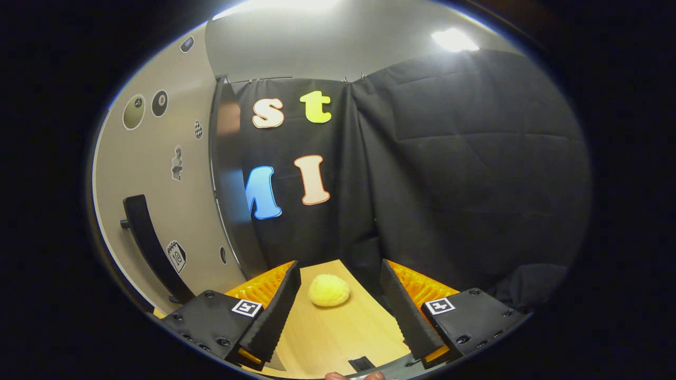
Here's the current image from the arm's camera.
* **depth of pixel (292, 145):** 91.5 cm
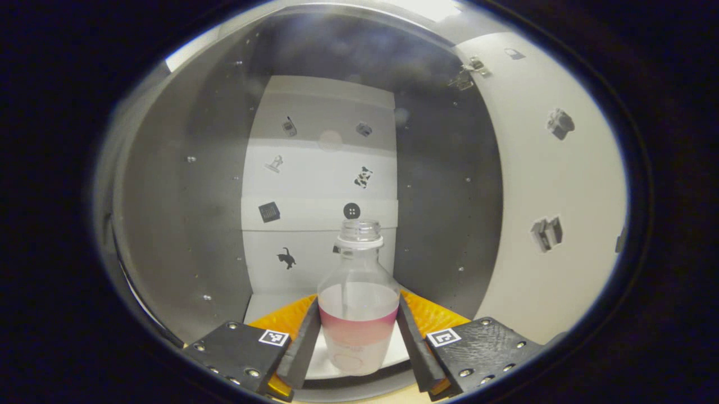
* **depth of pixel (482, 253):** 21.5 cm
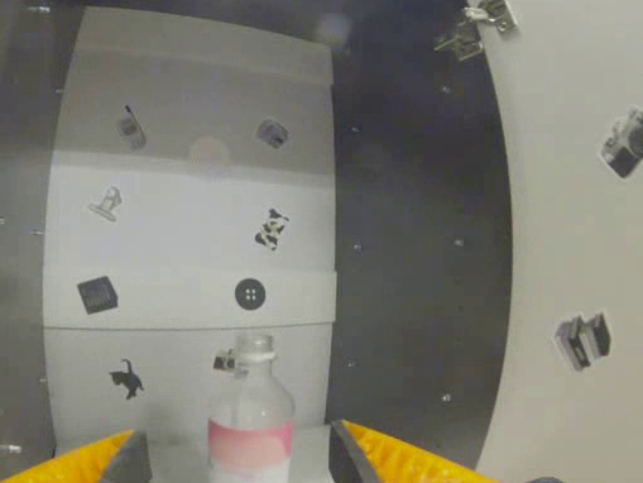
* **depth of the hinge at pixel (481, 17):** 30.6 cm
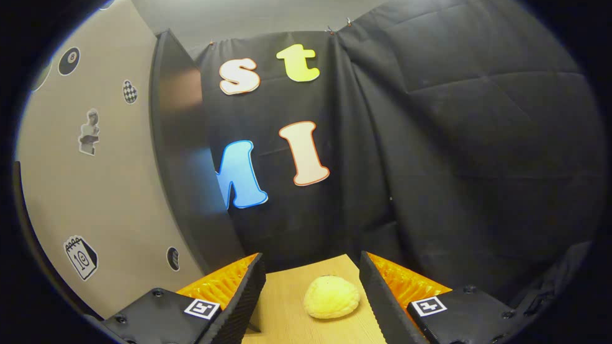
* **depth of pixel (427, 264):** 63.4 cm
